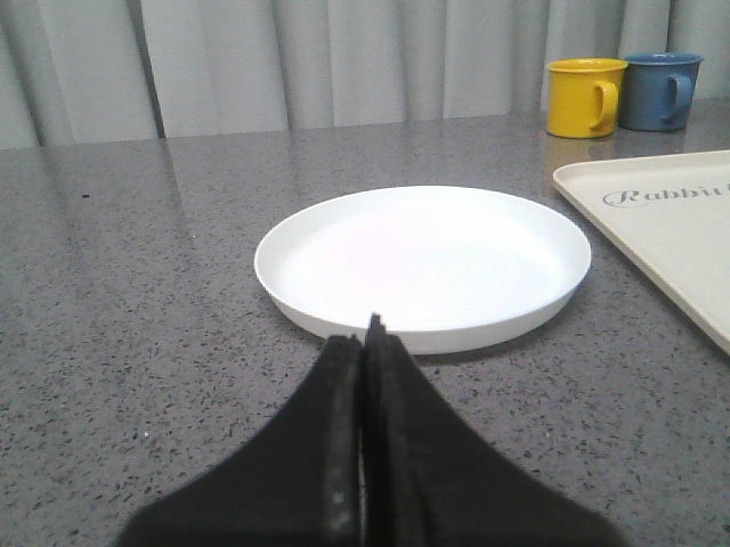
If you measured straight from the spot at (87, 34) to the spot at (631, 294) with a ruler, what would you get?
Approximately 635 millimetres.
How much is the distance from the spot at (414, 234) to the spot at (477, 284)?
Approximately 78 millimetres.
Which is at less depth: the spot at (383, 380) or the spot at (87, 34)?
The spot at (383, 380).
